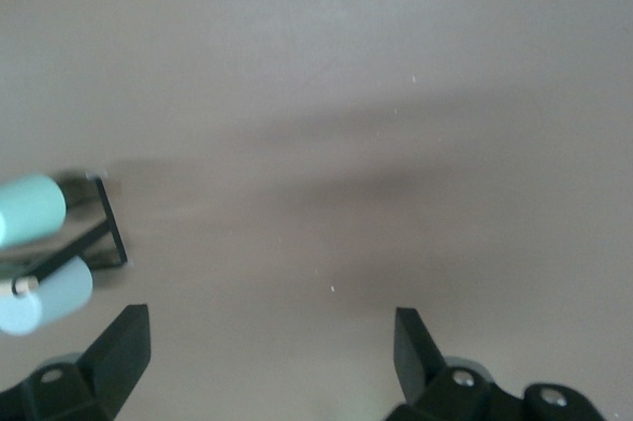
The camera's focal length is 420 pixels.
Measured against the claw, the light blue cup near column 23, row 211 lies left.
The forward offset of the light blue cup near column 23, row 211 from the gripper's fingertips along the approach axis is 28 cm.
